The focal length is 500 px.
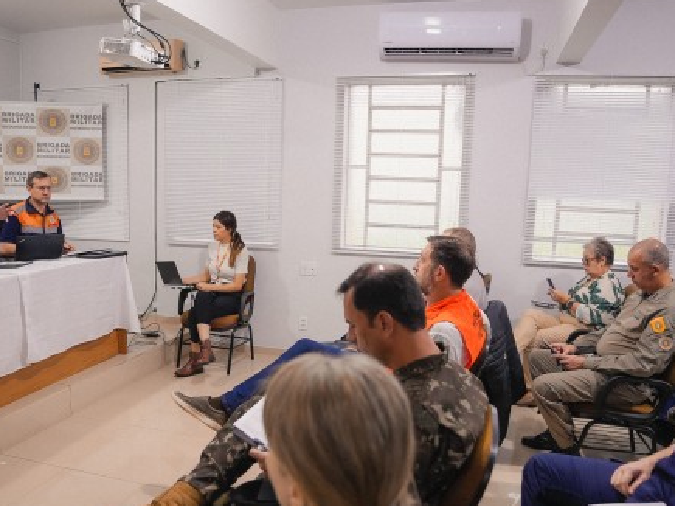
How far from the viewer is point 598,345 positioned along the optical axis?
8.83 ft

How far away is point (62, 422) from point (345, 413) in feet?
10.0

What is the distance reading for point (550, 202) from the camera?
3972 mm

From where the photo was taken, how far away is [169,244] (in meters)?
4.80

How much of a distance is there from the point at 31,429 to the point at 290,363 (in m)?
2.88

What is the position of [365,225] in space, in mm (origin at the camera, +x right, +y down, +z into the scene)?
(239, -245, 4352)

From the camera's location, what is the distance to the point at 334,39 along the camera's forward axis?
4146mm

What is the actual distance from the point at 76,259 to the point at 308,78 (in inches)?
91.3

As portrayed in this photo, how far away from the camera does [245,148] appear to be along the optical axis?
4474 mm

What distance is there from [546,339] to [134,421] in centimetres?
271

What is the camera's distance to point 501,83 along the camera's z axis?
12.9 ft

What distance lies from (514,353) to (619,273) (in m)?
1.91

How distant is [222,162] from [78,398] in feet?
7.41

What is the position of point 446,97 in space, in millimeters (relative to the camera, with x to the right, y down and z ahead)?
(881, -1276, 4057)

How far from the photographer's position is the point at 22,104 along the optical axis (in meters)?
4.68

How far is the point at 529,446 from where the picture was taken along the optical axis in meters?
2.97

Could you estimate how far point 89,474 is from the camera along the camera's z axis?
8.43ft

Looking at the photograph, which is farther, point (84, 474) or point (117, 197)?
point (117, 197)

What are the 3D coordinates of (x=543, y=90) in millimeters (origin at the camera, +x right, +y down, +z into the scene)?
(1597, -1265, 3876)

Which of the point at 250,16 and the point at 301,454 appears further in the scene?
the point at 250,16

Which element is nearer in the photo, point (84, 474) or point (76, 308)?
point (84, 474)

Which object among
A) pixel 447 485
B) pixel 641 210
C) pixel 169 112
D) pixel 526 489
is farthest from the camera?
pixel 169 112

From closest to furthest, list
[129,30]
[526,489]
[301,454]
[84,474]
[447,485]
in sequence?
[301,454] → [447,485] → [526,489] → [84,474] → [129,30]
